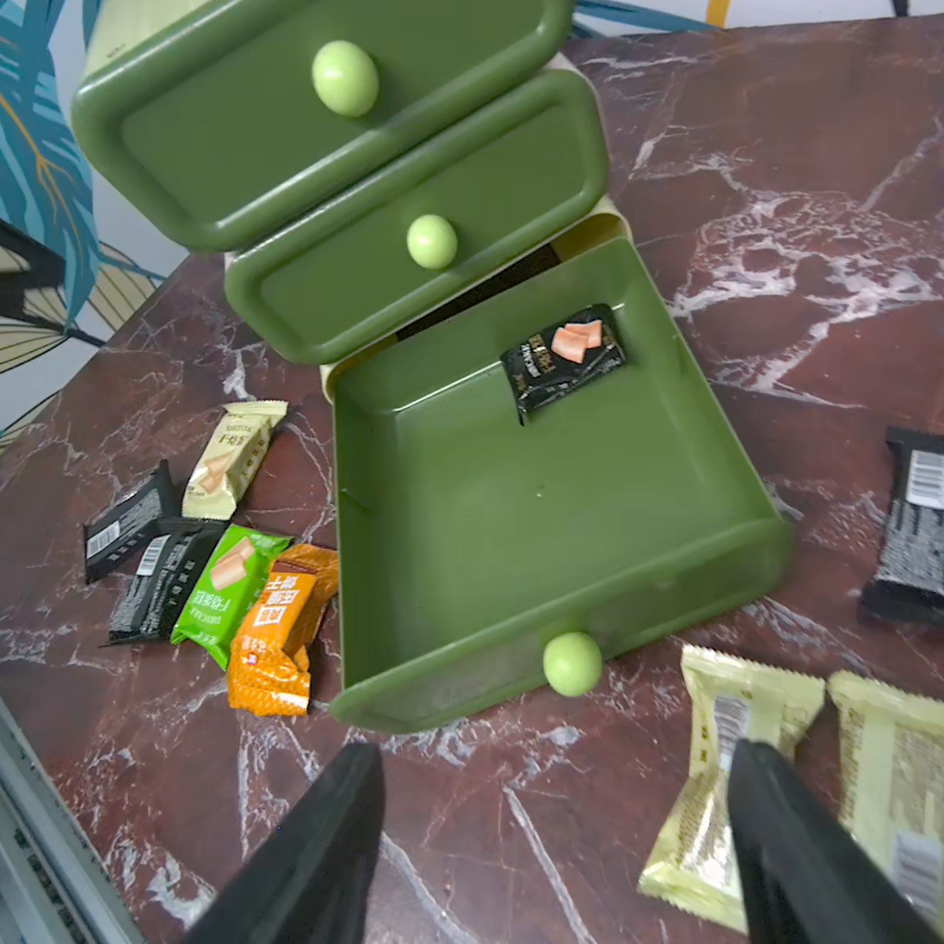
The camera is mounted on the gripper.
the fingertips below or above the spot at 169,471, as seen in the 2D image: Below
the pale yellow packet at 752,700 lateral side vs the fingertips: Right
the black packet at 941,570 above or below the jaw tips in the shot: Above
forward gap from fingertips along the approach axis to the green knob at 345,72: 0.188 meters
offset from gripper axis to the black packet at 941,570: Right by 0.155 meters, down by 0.060 meters
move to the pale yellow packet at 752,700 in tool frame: Right by 0.077 meters, down by 0.098 meters, forward by 0.099 meters
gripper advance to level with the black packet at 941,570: 0.126 meters
